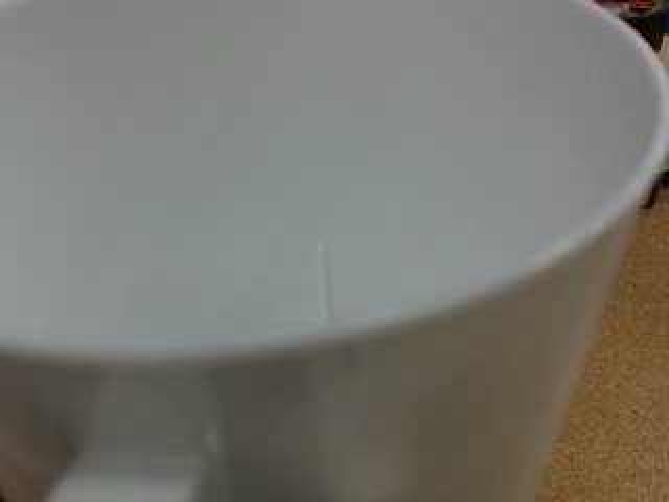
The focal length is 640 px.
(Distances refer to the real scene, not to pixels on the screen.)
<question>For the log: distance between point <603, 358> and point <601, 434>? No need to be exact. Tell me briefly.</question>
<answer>Looks like 5 centimeters.</answer>
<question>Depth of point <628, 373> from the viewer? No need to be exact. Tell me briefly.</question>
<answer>36 centimeters.</answer>
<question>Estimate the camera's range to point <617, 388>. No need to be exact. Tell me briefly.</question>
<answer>The camera is 36 centimeters from point <617, 388>.</answer>
